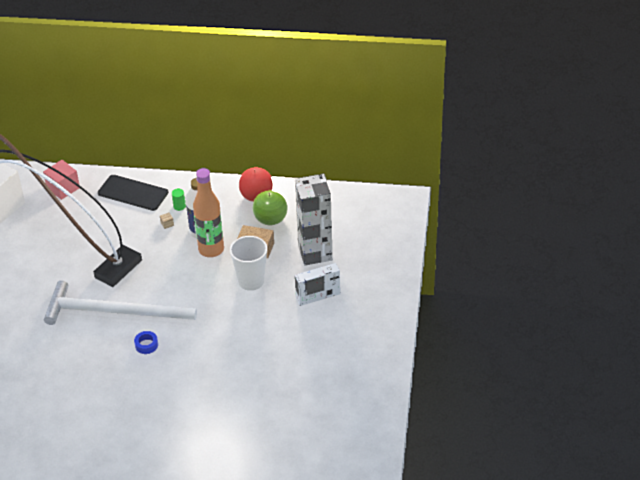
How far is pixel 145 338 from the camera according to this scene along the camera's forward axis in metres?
3.016

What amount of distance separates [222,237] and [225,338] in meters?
0.273

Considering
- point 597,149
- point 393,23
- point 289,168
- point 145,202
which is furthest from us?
point 393,23

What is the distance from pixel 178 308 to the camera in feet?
10.001

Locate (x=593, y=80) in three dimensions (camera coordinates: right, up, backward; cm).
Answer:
(92.7, 54.0, -475.0)

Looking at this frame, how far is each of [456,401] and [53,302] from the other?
1.223 meters

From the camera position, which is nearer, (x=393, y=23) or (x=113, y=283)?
(x=113, y=283)

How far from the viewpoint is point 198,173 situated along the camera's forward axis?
3.052 m

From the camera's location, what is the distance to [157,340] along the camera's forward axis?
299.5 cm

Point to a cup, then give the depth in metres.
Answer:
[249, 261], 3.037 metres

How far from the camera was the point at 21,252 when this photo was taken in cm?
322.0

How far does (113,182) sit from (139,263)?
281 millimetres

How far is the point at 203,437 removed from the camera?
282.8 cm

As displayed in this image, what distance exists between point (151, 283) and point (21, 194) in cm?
42.4

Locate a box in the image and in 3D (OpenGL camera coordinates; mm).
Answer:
(314, 219), at (-12, 45, -3073)

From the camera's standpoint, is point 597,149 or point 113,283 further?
point 597,149

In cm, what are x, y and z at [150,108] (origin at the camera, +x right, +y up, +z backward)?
(-44.6, 34.6, -369.2)

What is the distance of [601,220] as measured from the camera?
4.263 metres

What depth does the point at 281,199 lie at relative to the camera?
322.7cm
